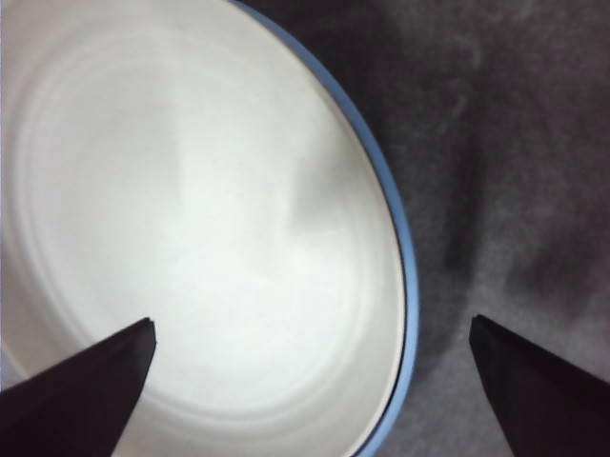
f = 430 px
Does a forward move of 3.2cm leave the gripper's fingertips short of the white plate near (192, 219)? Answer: Yep.
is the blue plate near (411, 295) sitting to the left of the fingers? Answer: Nope.
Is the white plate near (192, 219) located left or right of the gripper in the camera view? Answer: left
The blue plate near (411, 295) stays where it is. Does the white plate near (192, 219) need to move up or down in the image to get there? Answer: down
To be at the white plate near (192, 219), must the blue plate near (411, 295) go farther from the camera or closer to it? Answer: farther
